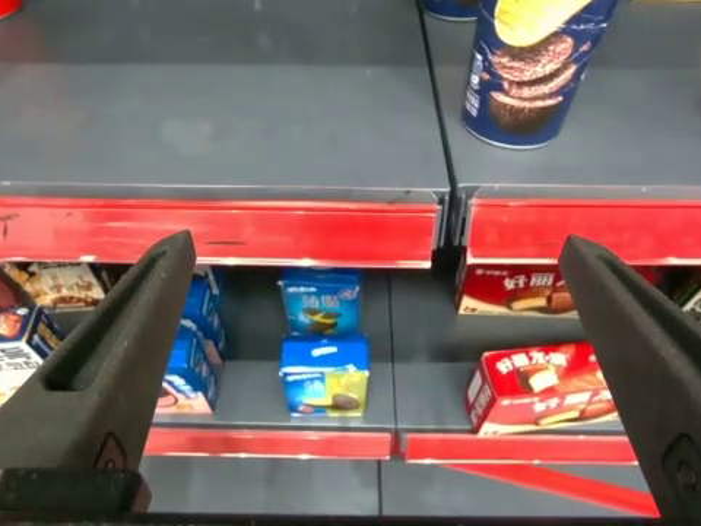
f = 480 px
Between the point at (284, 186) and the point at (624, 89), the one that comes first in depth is the point at (284, 186).
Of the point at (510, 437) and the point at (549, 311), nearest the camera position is the point at (510, 437).
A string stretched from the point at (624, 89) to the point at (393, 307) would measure 42cm.
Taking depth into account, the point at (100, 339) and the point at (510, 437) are 60cm apart.
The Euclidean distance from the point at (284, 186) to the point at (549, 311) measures 52cm.
